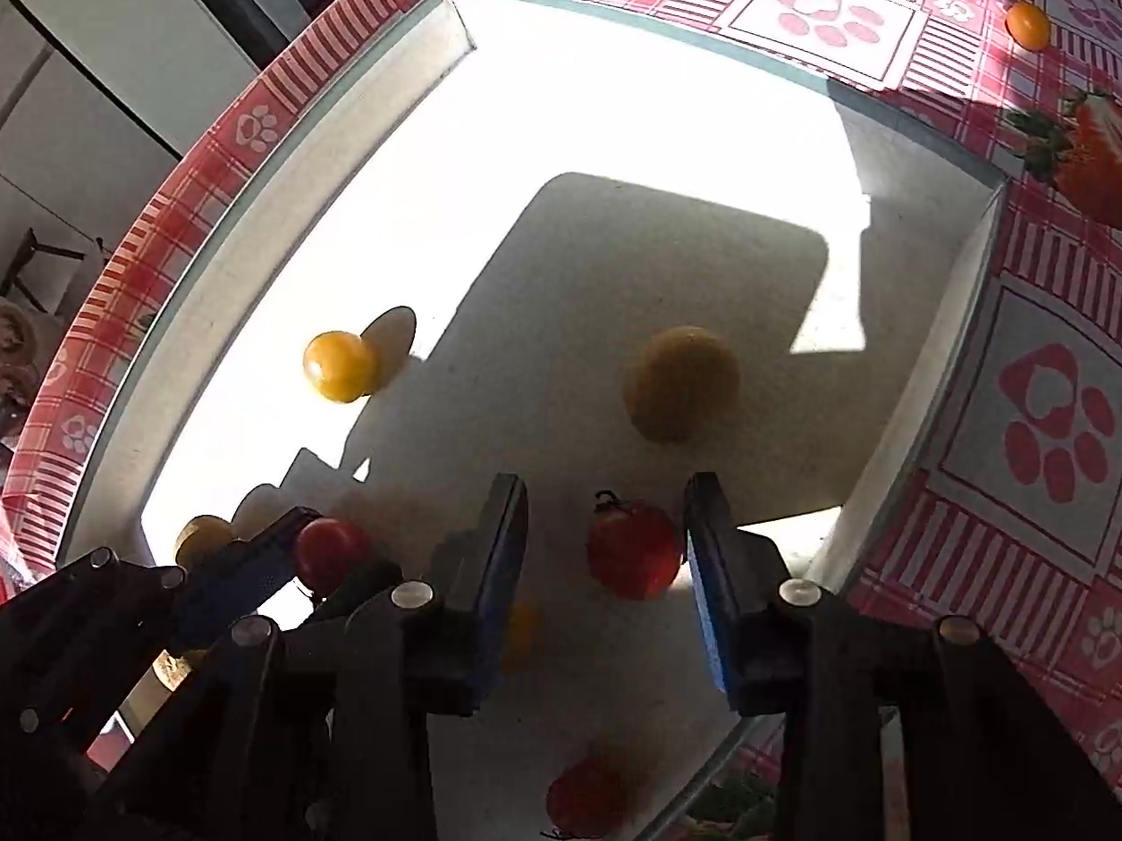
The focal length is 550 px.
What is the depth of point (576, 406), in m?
0.14
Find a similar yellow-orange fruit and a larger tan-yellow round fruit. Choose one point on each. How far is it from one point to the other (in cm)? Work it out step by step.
Similar yellow-orange fruit: pixel (340, 361), depth ≈ 14.1 cm
Larger tan-yellow round fruit: pixel (683, 377), depth ≈ 11.7 cm
Difference across the image ≈ 9.0 cm
Depth difference = 14.1 − 11.7 = 2.4 cm
Straight-line distance = √(difference across the image² + depth difference²) = √(9.0² + 2.4²) = 9.3 cm
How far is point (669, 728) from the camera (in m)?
0.11
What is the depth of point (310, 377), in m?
0.14
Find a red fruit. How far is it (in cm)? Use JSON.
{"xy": [633, 543], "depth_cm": 11.2}
